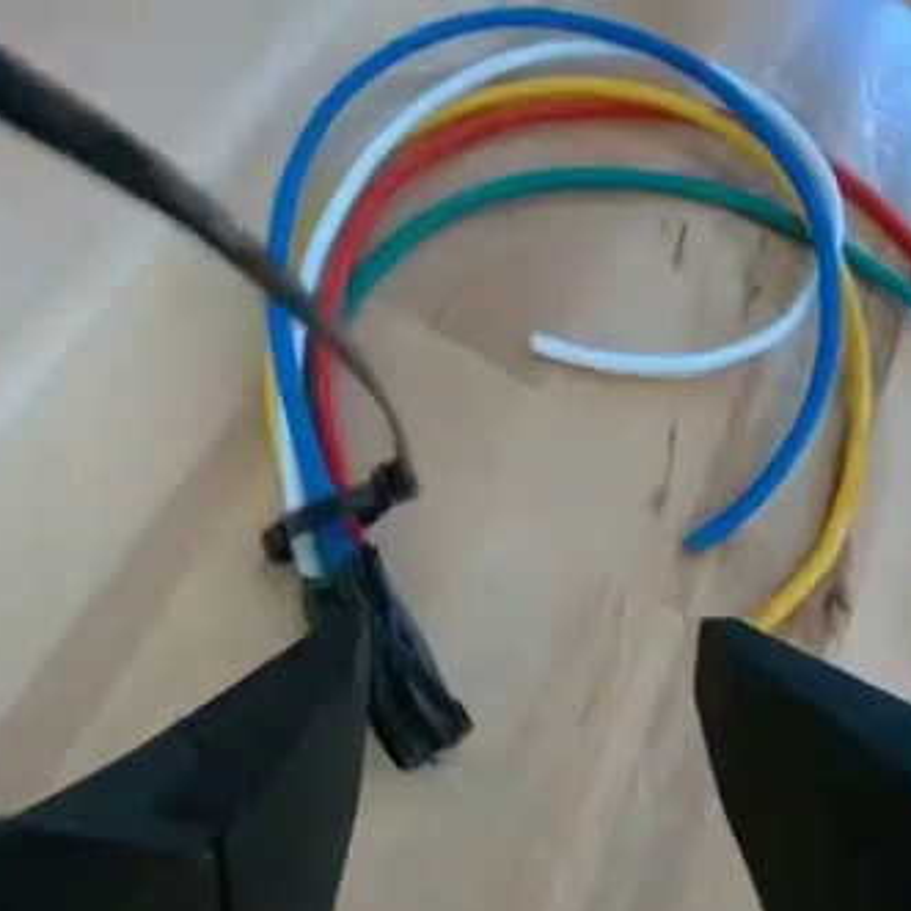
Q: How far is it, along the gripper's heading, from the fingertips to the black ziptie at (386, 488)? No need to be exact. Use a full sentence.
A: To be level with the black ziptie at (386, 488), the gripper must still advance 6 cm.
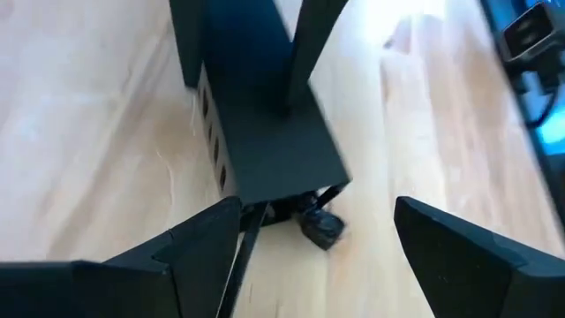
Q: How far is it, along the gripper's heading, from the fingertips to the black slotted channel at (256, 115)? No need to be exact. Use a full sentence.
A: To be level with the black slotted channel at (256, 115), the gripper must still advance 4 cm.
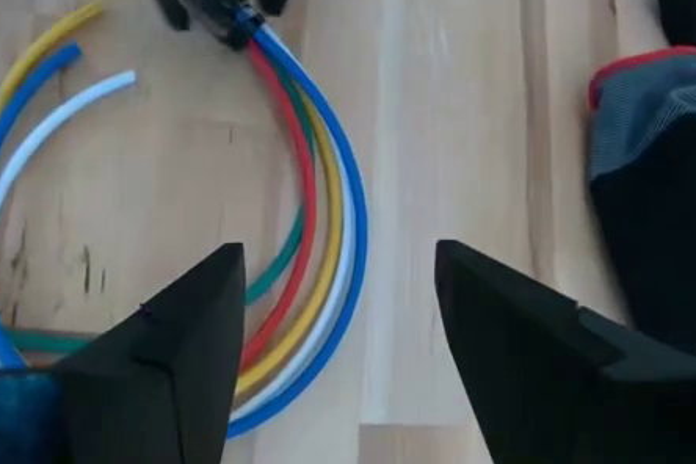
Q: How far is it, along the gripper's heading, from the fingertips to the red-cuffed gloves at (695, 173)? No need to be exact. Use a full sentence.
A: To be level with the red-cuffed gloves at (695, 173), the gripper must still advance 10 cm.
